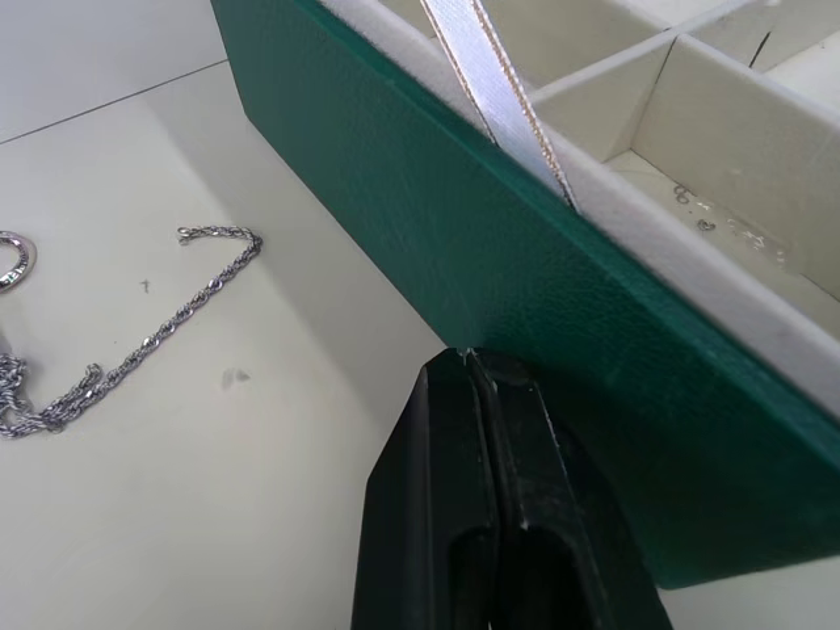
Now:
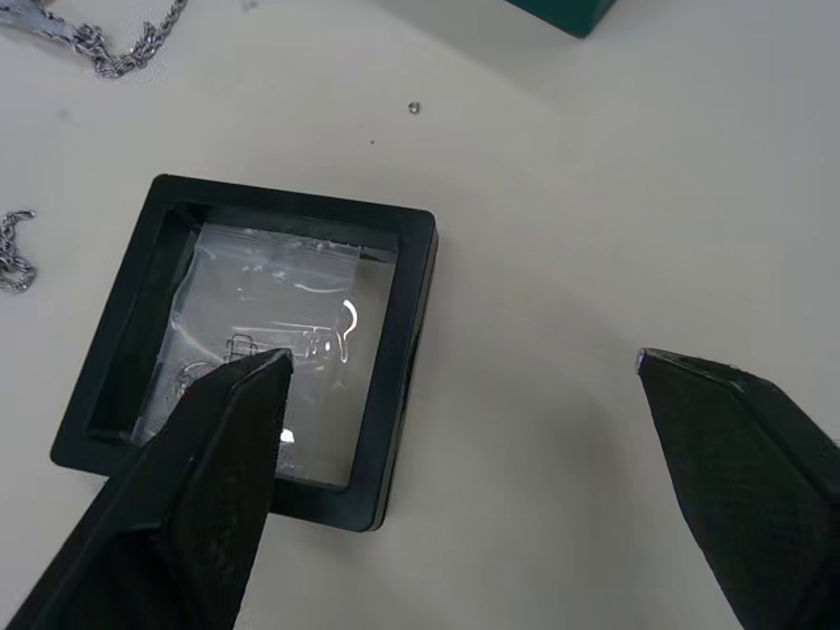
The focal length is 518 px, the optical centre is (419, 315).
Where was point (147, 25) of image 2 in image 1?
[93, 369]
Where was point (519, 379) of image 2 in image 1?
out of view
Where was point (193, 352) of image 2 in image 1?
out of view
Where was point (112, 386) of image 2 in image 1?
out of view
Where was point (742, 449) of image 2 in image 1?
on the gripper
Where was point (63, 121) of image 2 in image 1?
out of view
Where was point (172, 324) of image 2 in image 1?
out of view
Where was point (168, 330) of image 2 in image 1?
out of view
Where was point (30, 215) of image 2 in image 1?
out of view
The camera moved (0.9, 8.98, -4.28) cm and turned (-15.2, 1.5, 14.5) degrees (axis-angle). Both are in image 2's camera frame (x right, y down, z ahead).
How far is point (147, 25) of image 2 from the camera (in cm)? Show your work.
In image 1: (93, 369)
Lens distortion: small
With the camera's turn undone = (93, 369) rotated by (15.2, -1.5, -14.5) degrees = (85, 315)
Shift in y = 315 − 25 = 290 px
Pixels from centre = 315 − 315 = 0 px
Depth = (focal length × move down − pixels from centre × move ahead) / shift = (518 × 8.98 − 0 × (-4.28)) / 290 = (4651.64 − 0) / 290 = 4651.64 / 290 = 16.0 cm
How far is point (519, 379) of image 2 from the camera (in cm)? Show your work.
In image 1: out of view, so can't triangulate
Depth ≈ 11.5 cm
